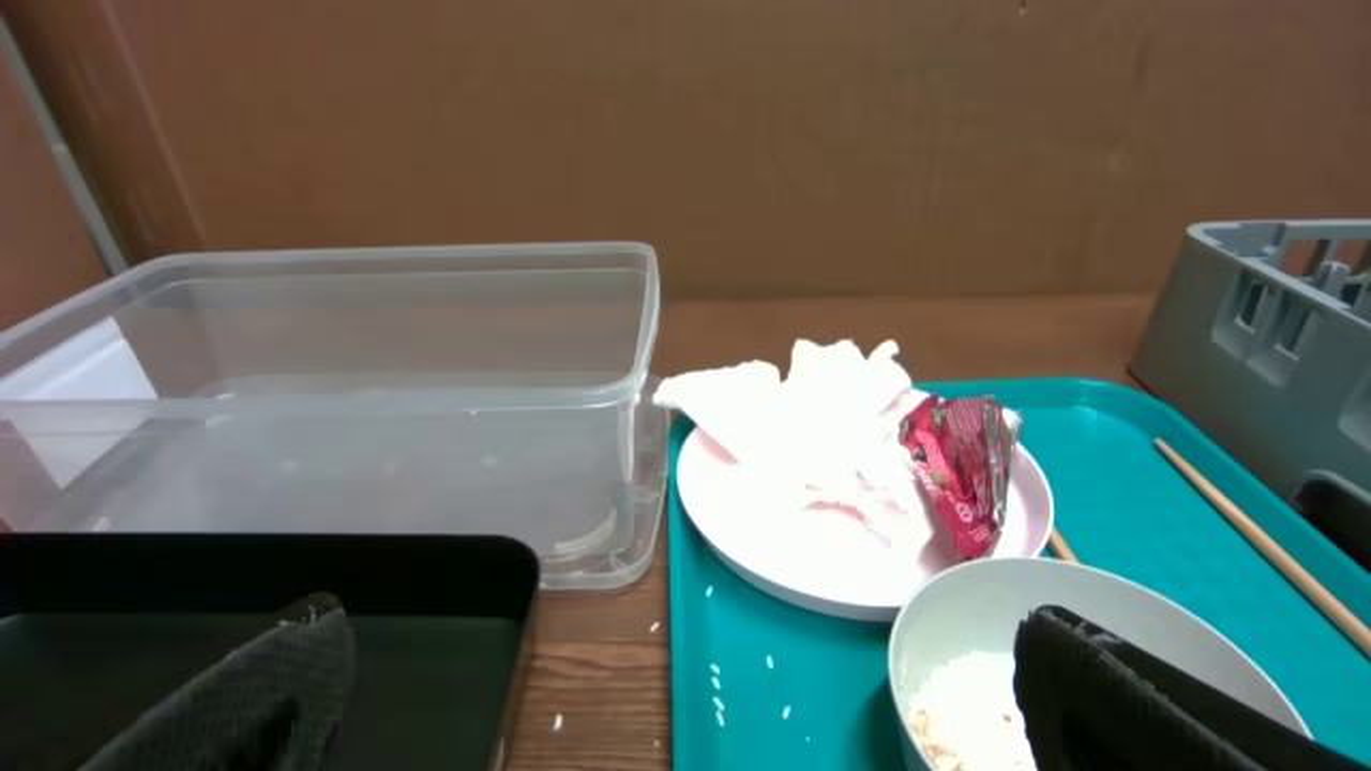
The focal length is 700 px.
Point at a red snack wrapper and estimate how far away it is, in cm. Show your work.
Position in the image: (958, 437)
Edge pixels: (917, 478), (1007, 478)
Size in pixels = 1007 - 917 = 90 px
True size: about 4.5 cm
Depth = focal length * true size / size in pixels = 700 * 4.5 / 90 = 35.0 cm
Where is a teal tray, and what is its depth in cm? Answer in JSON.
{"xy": [806, 705], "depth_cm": 26.7}
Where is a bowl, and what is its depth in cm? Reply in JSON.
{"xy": [965, 613], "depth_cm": 26.8}
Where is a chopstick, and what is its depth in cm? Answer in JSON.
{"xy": [1239, 521], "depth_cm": 34.2}
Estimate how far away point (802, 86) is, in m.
0.525
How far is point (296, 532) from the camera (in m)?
0.317
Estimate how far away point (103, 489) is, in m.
0.321
